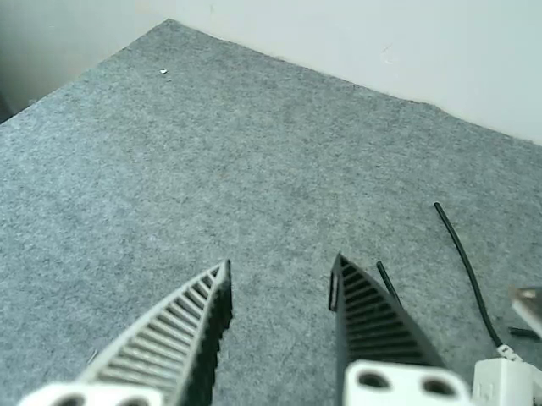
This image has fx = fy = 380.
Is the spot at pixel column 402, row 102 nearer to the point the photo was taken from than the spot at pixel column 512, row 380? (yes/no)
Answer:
No.
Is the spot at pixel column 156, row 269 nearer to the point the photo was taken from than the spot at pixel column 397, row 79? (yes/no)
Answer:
Yes.
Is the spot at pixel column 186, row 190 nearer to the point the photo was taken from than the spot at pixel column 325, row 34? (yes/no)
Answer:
Yes.
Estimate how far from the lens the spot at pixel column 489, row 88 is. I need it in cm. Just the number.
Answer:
39.4
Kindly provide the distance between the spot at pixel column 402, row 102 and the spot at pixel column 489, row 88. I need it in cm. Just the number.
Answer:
8.7
